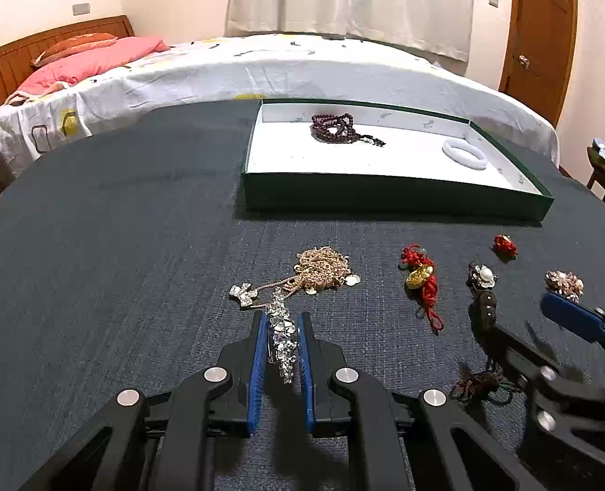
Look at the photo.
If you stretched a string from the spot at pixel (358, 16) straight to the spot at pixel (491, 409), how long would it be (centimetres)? The distance is about 203.9 cm.
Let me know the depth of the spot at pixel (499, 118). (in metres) It's roughly 0.515 m from the lens.
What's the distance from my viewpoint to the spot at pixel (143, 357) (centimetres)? 12.9 cm, roughly.
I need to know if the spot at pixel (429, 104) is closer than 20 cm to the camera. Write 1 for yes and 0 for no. 0
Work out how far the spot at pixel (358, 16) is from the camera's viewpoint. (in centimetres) I'd say 137.1 cm.
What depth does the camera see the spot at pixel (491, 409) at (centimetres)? Looks like 11.3 cm.
